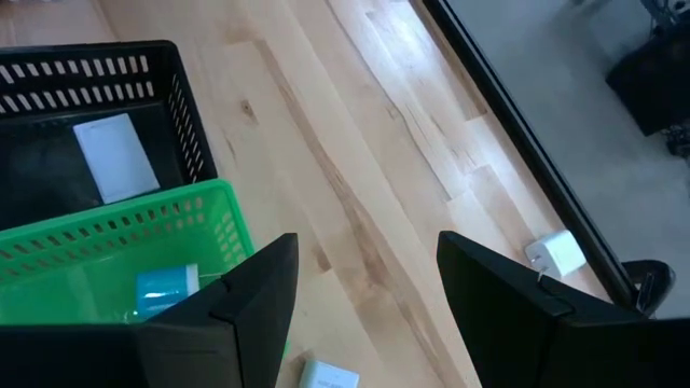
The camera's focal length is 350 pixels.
Report the teal block's offset above or below the gripper's aim line in the gripper's frame. Answer: down by 7.0 cm
Relative to the gripper, how far over to the left or right is the teal block? Answer: left by 11.6 cm
Is the white card inside 13 cm of the manipulator's finger tips? Answer: no
What distance along the pointing axis separates the jaws from the teal block? Answer: 8.0 cm
